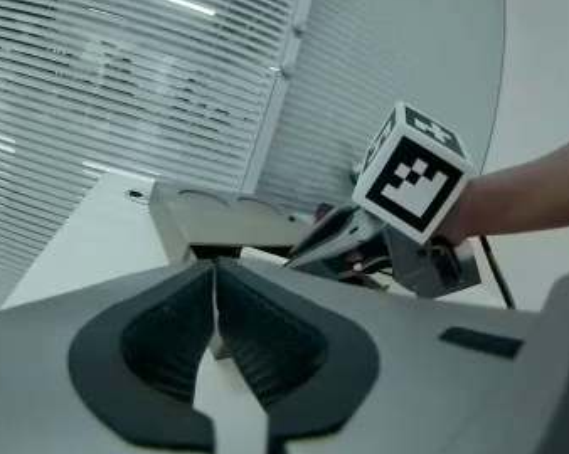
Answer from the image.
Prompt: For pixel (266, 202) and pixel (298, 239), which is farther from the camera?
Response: pixel (266, 202)

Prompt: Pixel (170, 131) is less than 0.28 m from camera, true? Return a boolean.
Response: false

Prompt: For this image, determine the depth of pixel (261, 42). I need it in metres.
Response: 0.454

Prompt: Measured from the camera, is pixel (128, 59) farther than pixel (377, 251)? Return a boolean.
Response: true

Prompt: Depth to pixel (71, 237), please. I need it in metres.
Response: 0.222

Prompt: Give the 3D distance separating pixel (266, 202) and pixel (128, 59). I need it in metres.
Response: 0.399

